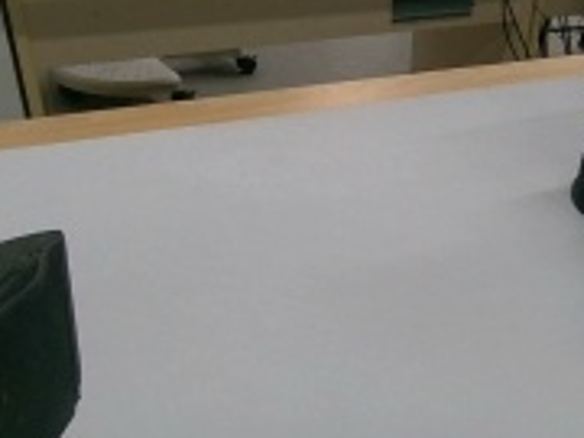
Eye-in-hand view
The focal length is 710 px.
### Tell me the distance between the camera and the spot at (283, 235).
Approx. 339 millimeters.

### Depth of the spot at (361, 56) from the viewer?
Approx. 2349 millimeters.

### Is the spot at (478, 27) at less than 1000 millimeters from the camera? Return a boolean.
False

